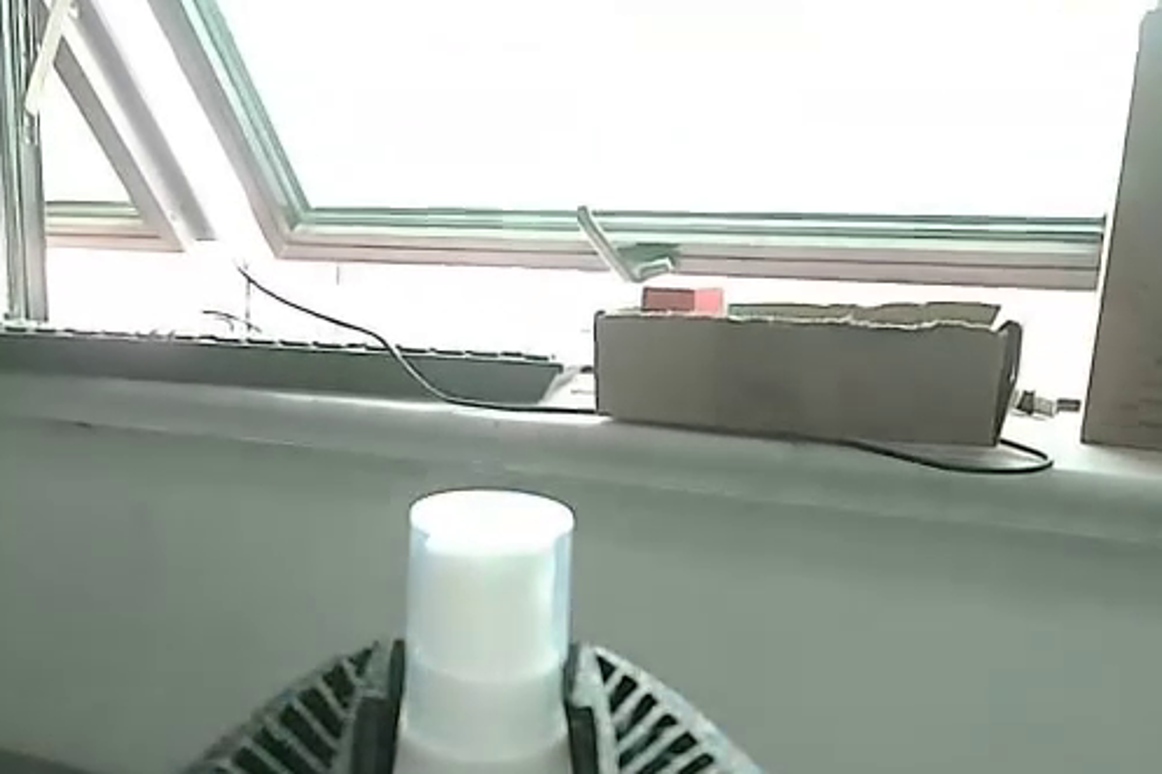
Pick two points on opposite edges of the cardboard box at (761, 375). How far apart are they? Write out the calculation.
Actual size ≈ 17.8 cm
Edge pixels: (597, 375), (1015, 375)
Apparent size = 1015 − 597 = 418 px
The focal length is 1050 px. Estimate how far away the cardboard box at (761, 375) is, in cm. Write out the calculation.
Distance from the camera = focal length × actual size ÷ apparent size = 1050 × 17.8 ÷ 418 = 44.7 cm
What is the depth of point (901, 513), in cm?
45.2
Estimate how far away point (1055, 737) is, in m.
0.475
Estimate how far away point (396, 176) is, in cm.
101.7
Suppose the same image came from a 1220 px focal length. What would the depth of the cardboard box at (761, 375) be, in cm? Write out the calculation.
Distance from the camera = focal length × actual size ÷ apparent size = 1220 × 17.8 ÷ 418 = 52.0 cm
